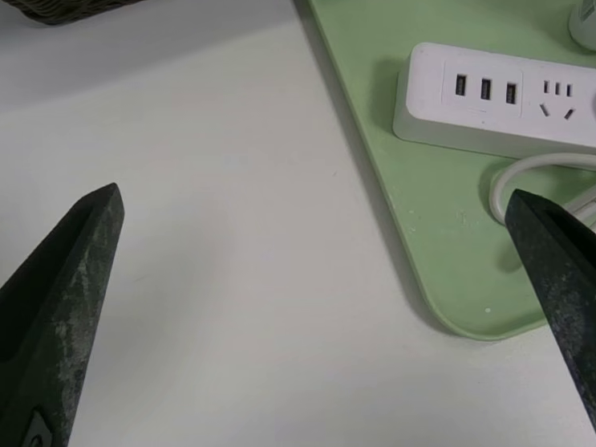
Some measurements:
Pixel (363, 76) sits 32.2 centimetres from the camera.
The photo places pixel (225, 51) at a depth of 32.4 centimetres.
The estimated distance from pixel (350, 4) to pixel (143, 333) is 24.0 centimetres.
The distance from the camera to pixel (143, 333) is 28.2 centimetres.
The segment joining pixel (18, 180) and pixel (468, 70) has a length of 26.8 centimetres.
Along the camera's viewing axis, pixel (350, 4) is 33.3 centimetres out.
